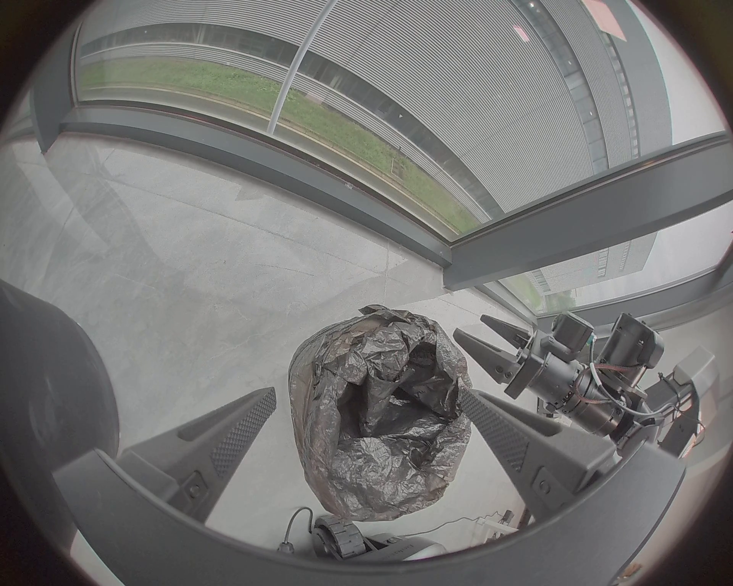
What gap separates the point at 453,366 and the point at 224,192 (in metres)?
0.515

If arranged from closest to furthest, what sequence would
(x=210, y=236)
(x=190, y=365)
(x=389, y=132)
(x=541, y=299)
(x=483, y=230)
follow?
(x=190, y=365), (x=210, y=236), (x=389, y=132), (x=483, y=230), (x=541, y=299)

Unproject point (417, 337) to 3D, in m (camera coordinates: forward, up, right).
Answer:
(0.205, -0.046, 0.053)

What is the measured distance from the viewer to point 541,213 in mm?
428

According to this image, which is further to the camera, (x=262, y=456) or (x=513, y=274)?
(x=513, y=274)

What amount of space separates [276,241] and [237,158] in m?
0.207

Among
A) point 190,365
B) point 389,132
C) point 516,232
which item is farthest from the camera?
point 516,232

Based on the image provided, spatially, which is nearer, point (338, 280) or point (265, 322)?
point (265, 322)

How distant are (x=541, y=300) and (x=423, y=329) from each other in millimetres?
1434

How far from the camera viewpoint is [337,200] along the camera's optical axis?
1.444 ft

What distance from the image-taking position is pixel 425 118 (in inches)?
12.03

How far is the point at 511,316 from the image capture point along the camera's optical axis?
3.643ft

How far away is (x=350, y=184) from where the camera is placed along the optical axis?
1.516ft

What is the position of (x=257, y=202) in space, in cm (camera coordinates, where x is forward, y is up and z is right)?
(36.4, 19.7, -23.5)

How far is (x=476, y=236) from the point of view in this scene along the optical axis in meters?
0.607

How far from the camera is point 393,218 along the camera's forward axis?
529 mm

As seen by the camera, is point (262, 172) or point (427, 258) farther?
point (427, 258)

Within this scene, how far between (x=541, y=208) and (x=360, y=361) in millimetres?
654

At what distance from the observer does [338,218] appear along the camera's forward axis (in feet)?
1.560

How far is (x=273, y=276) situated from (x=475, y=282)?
0.601 meters

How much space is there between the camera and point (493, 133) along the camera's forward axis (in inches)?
11.84

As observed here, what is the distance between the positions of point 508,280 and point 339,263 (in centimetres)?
92.9

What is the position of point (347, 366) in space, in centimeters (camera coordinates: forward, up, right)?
(15.7, -5.9, -1.6)
